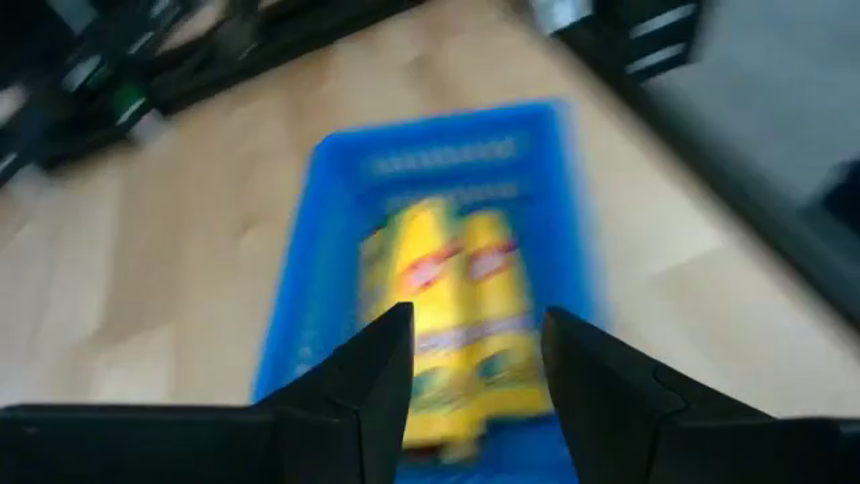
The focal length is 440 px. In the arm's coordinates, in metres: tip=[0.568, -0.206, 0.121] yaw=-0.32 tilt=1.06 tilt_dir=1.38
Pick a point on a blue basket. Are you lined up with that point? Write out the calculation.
Blue basket: at (303, 296)
Where the gripper would land if lowered vertically: (500, 409)
Gap right in the picture ≈ -0.077 m
Gap up in the picture ≈ 0.045 m
Picture right, in the arm's axes = (cos(yaw), sin(yaw)) = (cos(-0.32), sin(-0.32)) = (0.949, -0.315)
Picture up, in the arm's axes = (-sin(yaw), cos(yaw)) = (0.315, 0.949)
Move = gap right × picture right + gap up × picture up = -0.077 × (0.949, -0.315) + 0.045 × (0.315, 0.949) = (-0.059, 0.067) m
New position = tip + move = (0.568, -0.206) + (-0.059, 0.067) = (0.509, -0.139) m
Length of the move = √((-0.059)² + 0.067²) = 0.089 m
Lined up (within 0.02 m)? 0.089 ≥ 0.02, so no
